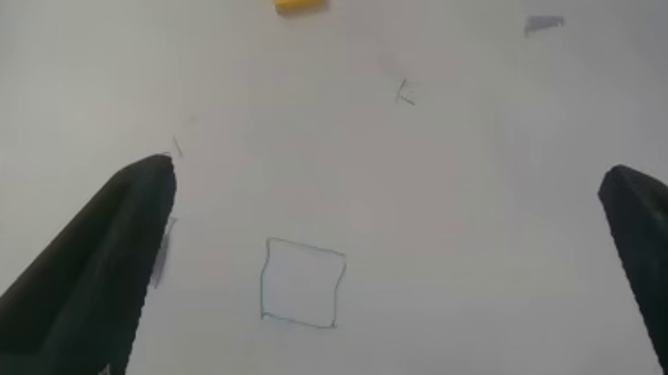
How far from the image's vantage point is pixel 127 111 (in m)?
0.366

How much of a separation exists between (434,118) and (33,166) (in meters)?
0.254

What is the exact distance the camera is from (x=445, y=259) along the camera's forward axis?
0.365m

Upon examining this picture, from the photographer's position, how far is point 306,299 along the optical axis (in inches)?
14.10

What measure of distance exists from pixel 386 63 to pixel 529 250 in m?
0.152

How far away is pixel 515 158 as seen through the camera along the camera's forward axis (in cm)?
37.5

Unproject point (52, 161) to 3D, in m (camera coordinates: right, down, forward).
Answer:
(-0.174, -0.016, 0.360)

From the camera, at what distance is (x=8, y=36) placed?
1.209 feet

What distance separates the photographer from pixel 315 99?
37.3 centimetres

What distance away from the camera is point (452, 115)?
0.377 metres

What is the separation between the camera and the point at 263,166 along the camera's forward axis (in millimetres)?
367

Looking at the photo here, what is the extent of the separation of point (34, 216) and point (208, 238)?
0.349ft

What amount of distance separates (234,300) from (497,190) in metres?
0.180

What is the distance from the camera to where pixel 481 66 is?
0.381 m

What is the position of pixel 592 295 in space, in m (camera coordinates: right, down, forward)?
(0.166, 0.069, 0.367)

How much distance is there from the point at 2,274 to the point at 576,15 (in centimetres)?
40.2

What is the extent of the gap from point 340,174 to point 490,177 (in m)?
0.097

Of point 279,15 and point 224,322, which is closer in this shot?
point 224,322

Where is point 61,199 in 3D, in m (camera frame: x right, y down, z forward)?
(-0.167, 0.007, 0.358)
